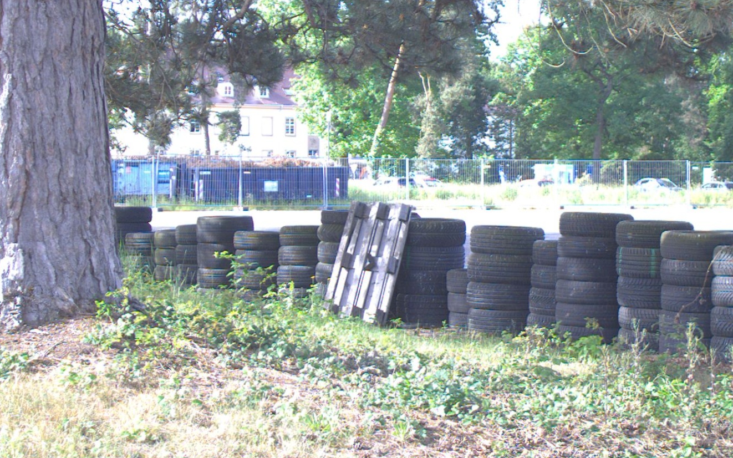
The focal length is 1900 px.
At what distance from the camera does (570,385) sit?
11.3 metres

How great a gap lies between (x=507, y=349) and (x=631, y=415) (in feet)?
14.8

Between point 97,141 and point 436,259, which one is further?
point 436,259

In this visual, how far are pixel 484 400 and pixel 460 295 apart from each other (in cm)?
830

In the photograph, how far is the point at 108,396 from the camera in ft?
30.8

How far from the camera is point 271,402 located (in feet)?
31.2

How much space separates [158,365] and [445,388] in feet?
5.20

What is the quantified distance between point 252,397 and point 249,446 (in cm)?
98

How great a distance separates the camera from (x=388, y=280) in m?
18.0

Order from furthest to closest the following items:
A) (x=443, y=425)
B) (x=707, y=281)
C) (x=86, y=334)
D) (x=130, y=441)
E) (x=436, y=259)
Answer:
(x=436, y=259)
(x=707, y=281)
(x=86, y=334)
(x=443, y=425)
(x=130, y=441)

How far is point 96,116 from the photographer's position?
1099 centimetres

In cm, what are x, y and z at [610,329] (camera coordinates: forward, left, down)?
(1310, -168, 69)

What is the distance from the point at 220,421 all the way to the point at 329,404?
0.63 metres

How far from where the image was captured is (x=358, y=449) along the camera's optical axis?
869 centimetres

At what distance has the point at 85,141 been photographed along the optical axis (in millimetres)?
10963

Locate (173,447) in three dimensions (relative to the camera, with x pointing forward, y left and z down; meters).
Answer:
(8.53, 0.86, 0.98)

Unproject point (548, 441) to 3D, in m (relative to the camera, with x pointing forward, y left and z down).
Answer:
(9.05, -0.86, 1.00)

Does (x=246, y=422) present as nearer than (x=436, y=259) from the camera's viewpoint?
Yes

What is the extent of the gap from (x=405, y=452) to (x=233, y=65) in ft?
34.7

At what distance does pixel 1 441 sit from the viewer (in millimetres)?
8246

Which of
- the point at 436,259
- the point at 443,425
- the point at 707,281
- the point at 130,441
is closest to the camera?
the point at 130,441

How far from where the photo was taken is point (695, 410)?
9950mm

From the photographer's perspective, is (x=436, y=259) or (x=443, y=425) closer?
(x=443, y=425)
